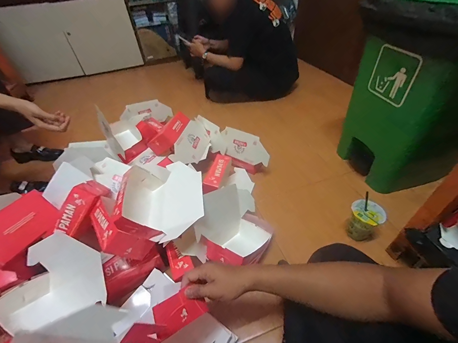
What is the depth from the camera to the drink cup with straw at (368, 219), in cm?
68.9
